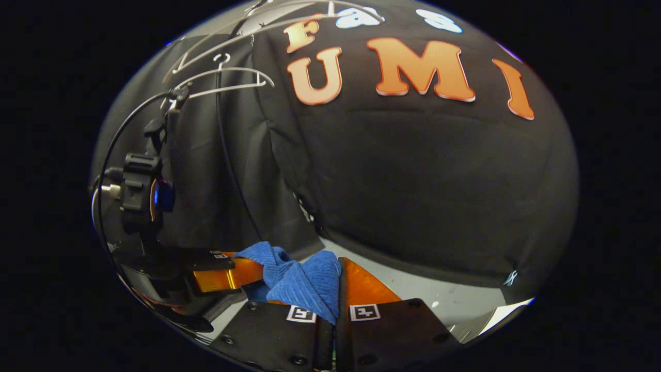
Prompt: Any idea how far the spot at pixel (267, 211) is from the spot at pixel (446, 287)? In centimeters, please. Leave out the unit.
Response: 115

Prompt: How much more remote from the camera is the spot at pixel (446, 287) than the spot at pixel (461, 123)? In centimeters, please. Leave out the unit.
Response: 21

Prompt: Is the spot at pixel (450, 129) nearer the camera than the spot at pixel (267, 211), or is it the reverse?
Response: spot at pixel (450, 129)

Prompt: Find the distance between the spot at pixel (321, 176) and the camera. In centimeters, please. Leave out the unit.
Response: 87

Prompt: distance camera the spot at pixel (292, 197)
In centimeters, please. Leave out the unit.
Response: 92

Prompt: Could you estimate how far the spot at pixel (307, 126) is from the camera? In centimeters, please. Leave out the unit.
Response: 82

Prompt: Quick check: how far is the spot at pixel (292, 197) from the spot at pixel (321, 176)? In centimeters, please. Leave out the unit.
Response: 22

